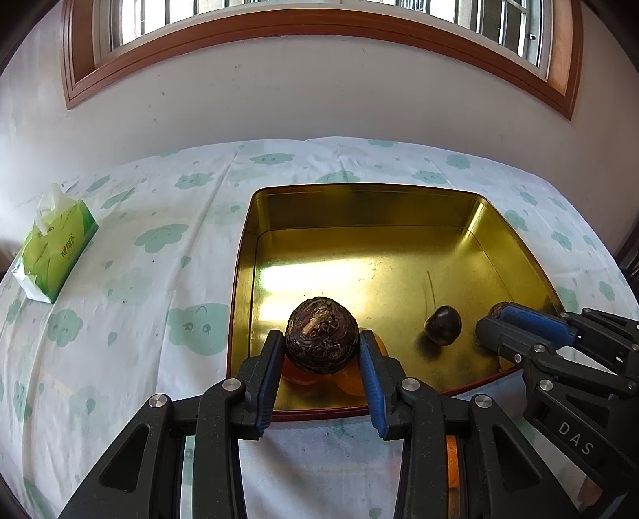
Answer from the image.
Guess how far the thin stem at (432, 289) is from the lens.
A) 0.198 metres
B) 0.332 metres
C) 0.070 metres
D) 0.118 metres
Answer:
A) 0.198 metres
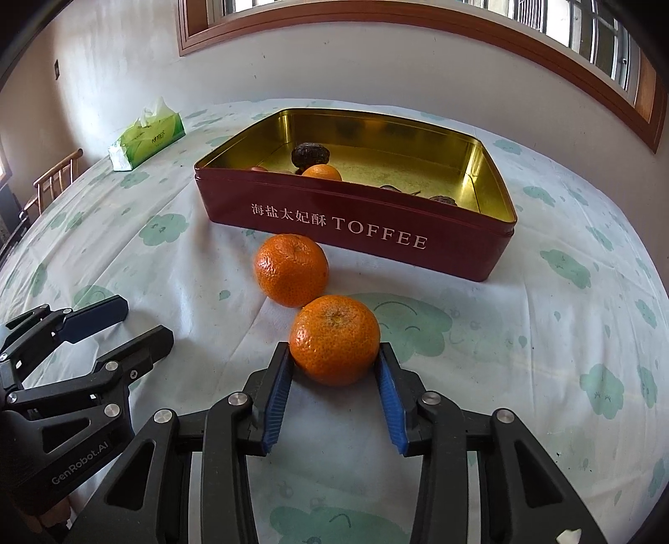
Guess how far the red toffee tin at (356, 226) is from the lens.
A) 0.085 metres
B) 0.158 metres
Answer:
B) 0.158 metres
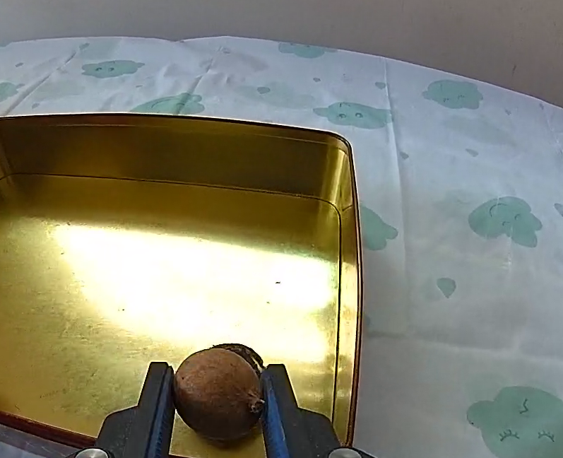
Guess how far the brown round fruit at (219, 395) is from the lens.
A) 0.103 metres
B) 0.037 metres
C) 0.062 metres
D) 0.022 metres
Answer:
A) 0.103 metres
